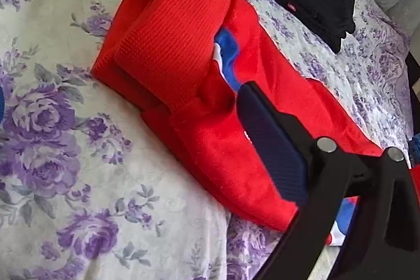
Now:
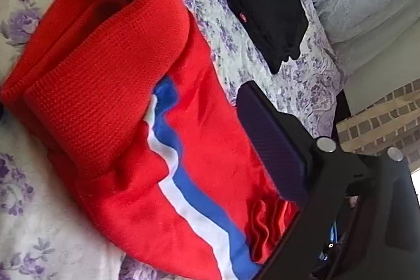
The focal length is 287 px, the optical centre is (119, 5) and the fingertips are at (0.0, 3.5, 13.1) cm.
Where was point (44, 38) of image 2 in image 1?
[119, 28]
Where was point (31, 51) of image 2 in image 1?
[111, 37]
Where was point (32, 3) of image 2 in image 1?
[103, 10]
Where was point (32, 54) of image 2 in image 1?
[113, 37]
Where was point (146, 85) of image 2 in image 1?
[207, 32]
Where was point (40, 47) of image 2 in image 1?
[117, 33]
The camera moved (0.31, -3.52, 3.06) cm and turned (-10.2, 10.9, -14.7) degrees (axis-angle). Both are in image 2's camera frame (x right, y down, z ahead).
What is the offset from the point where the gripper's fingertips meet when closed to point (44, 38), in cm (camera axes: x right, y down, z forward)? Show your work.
Same point in image 1: (119, 28)
Lens distortion: small
With the camera's turn undone = (119, 28) rotated by (10.2, -10.9, 14.7) degrees = (65, -31)
Disparity in y = -31 − 38 = -69 px
Pixels from centre = -31 − 5 = -36 px
Depth = (focal length × move down − pixels from centre × move ahead) ÷ disparity = (287 × (-3.52) − (-36) × 3.06) ÷ (-69) = (-1010.24 − (-110.16)) ÷ (-69) = -900.08 ÷ (-69) = 13.0 cm
Right of the camera = (x − centre x) × depth ÷ focal length = (44 − 119) × 13.0 ÷ 287 = -3.4 cm
Down from the camera = (y − centre y) × depth ÷ focal length = (38 − 5) × 13.0 ÷ 287 = 1.5 cm
From the fingertips = (right, down, depth) − fingertips = (-3.4, 1.5, 13.0) − (0.0, 3.5, 13.1) = (-3.4, -2.0, -0.1) cm
Between the fingers? no
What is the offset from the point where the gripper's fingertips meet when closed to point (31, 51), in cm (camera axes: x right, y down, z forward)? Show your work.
Same point in image 1: (111, 37)
Lens distortion: small
With the camera's turn undone = (111, 37) rotated by (10.2, -10.9, 14.7) degrees = (54, -24)
Disparity in y = -24 − 51 = -75 px
Pixels from centre = -24 − 5 = -29 px
Depth = (focal length × move down − pixels from centre × move ahead) ÷ disparity = (287 × (-3.52) − (-29) × 3.06) ÷ (-75) = (-1010.24 − (-88.74)) ÷ (-75) = -921.5 ÷ (-75) = 12.3 cm
Right of the camera ≈ -3.9 cm
Down from the camera ≈ 2.1 cm
From the fingertips = (right, down, depth) − fingertips = (-3.9, 2.1, 12.3) − (0.0, 3.5, 13.1) = (-3.9, -1.4, -0.8) cm
Between the fingers? maybe
